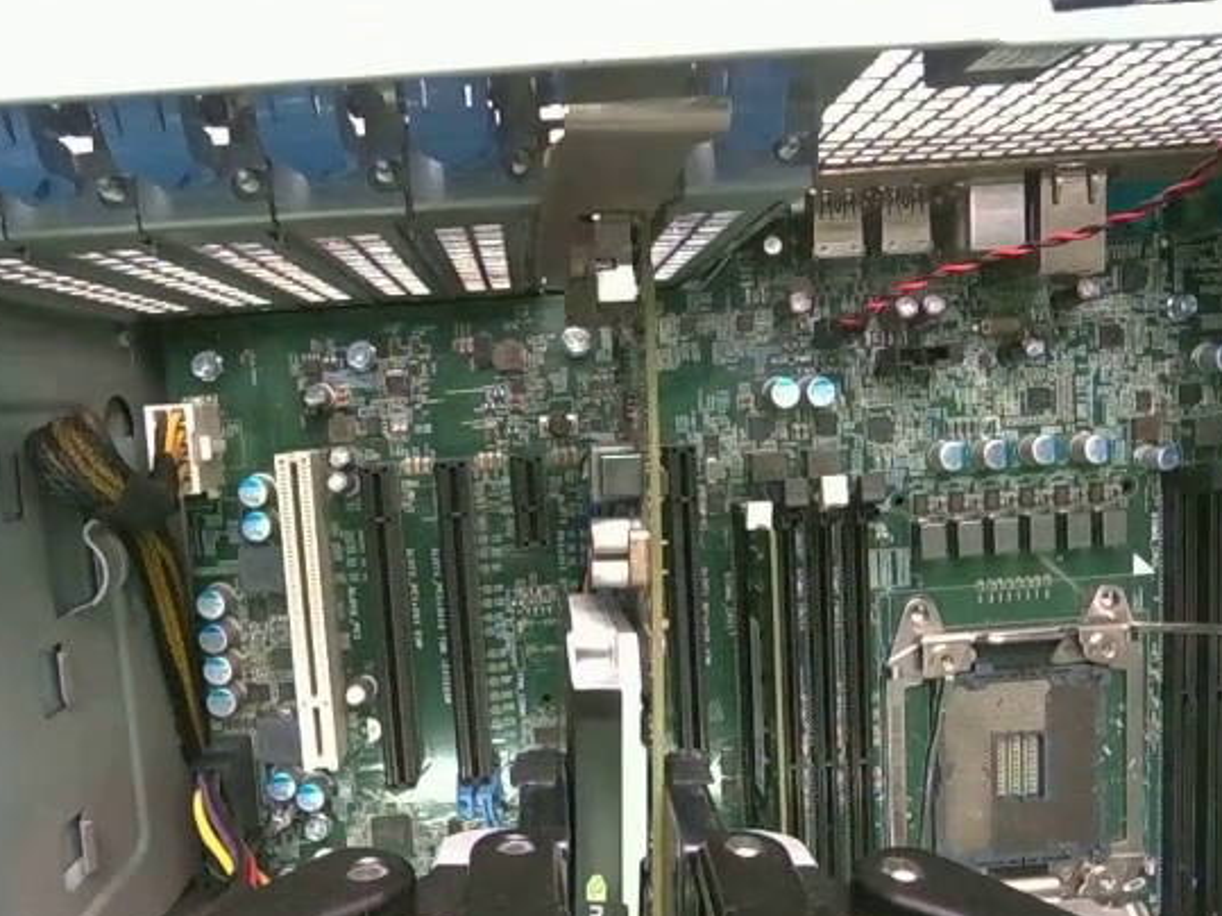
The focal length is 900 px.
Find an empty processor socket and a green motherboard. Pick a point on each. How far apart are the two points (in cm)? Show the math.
Empty processor socket: at (1007, 760), depth ~ 25.7 cm
Green motherboard: at (928, 409), depth ~ 24.8 cm
Difference across the image ~ 10.5 cm
Depth difference = 25.7 - 24.8 = 0.9 cm
Total distance = sqrt(difference across the image**2 + depth difference**2) = sqrt(10.5**2 + 0.9**2) = 10.5 cm
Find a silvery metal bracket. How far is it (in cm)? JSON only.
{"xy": [624, 159], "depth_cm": 12.5}
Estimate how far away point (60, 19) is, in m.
0.091
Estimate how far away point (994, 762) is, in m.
0.257
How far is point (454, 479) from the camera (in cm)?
24.1
